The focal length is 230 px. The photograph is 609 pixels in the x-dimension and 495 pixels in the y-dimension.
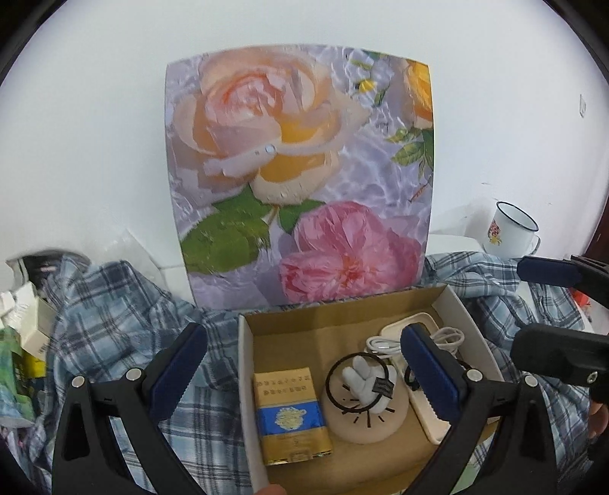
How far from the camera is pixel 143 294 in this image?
0.757ft

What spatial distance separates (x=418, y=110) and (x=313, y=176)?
14.9 centimetres

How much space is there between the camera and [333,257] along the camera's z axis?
262 mm

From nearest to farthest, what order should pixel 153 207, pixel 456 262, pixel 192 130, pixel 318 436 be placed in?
pixel 318 436 → pixel 192 130 → pixel 153 207 → pixel 456 262

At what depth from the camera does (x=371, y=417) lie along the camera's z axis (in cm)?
16.0

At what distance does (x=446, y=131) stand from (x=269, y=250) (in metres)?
0.336

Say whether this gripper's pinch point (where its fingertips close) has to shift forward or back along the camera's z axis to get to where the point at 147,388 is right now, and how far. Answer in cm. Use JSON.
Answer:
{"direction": "back", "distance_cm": 7.1}

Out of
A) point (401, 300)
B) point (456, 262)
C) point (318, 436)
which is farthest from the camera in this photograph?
point (456, 262)

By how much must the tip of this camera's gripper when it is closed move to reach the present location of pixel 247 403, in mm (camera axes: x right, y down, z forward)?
(-44, 78, 20)

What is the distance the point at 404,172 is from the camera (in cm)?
23.2

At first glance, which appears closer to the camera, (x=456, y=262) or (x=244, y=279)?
(x=244, y=279)

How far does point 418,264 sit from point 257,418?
25.7 cm

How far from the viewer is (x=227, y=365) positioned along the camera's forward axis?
201mm

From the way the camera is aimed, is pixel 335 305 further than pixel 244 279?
No

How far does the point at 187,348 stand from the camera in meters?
0.087

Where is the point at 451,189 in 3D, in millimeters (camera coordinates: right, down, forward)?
(276, -125, 363)

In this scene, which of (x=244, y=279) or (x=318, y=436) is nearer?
(x=318, y=436)

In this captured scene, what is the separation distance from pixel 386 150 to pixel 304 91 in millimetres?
106

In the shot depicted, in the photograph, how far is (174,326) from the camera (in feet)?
0.747

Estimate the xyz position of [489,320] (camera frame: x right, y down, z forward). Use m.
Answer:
(0.239, 0.082, 0.224)

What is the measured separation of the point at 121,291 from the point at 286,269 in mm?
211

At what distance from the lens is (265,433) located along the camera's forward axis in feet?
0.478

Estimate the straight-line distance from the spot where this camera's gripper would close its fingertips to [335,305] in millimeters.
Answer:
100

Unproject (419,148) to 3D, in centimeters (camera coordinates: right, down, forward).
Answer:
(13.1, -12.3, 22.3)

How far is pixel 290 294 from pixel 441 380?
218 mm

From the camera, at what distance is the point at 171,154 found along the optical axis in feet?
0.640

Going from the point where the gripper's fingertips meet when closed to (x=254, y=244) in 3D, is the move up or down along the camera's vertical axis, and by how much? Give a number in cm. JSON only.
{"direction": "up", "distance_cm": 4.8}
